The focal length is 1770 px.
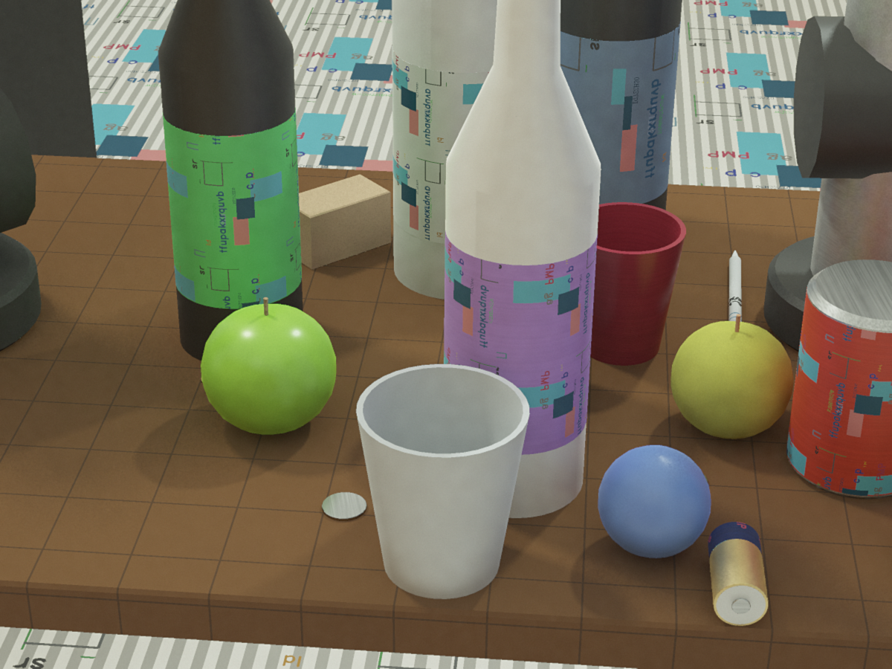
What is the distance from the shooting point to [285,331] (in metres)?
0.96

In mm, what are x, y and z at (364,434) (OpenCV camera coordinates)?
(-38, 47, 834)

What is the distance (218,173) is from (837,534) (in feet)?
1.28

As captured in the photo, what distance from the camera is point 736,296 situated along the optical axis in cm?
112.2

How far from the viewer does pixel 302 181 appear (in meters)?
1.28

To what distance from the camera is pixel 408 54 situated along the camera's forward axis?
1.06 metres

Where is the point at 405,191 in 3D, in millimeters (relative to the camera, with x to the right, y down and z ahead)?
(-25, -90, 1112)

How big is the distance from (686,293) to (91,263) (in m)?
0.39

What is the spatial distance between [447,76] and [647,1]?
0.14 meters

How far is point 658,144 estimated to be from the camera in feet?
3.77

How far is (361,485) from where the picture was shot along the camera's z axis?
952 millimetres

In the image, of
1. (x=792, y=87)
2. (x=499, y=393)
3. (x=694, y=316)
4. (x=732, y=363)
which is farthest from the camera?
(x=792, y=87)

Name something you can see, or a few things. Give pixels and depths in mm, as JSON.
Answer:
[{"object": "box", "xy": [343, 220], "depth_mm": 1163}, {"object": "cup", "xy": [442, 493], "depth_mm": 826}]

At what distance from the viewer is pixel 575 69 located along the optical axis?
1118mm

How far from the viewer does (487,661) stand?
190.3cm

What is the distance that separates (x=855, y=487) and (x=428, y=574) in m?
0.24

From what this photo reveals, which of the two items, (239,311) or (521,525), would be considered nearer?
(521,525)

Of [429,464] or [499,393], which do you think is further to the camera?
[499,393]
